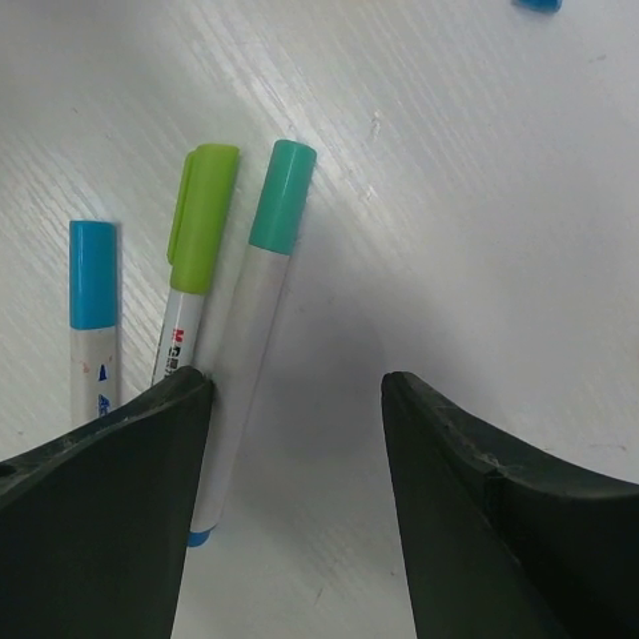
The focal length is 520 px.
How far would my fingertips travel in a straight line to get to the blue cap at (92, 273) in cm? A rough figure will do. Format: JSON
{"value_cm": 6}
